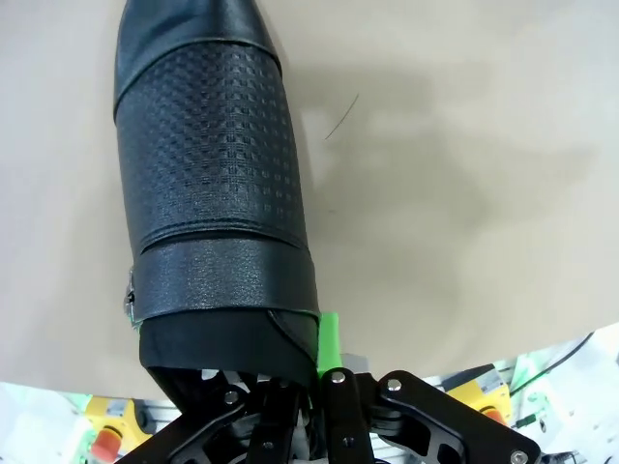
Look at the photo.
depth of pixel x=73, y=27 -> 14.2cm
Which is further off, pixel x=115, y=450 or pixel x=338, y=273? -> pixel x=115, y=450
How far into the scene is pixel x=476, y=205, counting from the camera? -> 18.6cm
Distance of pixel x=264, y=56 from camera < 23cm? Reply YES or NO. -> YES
